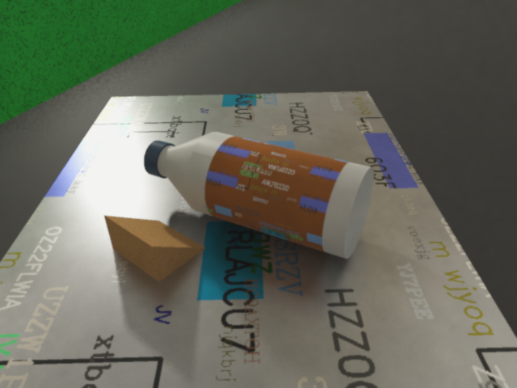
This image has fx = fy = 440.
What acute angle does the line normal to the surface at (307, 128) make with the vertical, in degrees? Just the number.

0

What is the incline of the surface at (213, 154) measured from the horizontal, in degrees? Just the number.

30

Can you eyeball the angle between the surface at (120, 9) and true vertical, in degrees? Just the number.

0

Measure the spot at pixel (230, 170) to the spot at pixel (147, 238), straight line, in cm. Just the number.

7.2

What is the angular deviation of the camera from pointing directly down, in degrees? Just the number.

56

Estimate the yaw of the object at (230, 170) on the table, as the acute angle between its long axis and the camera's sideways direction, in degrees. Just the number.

27

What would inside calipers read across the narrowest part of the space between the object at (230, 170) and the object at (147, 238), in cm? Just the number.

2.1

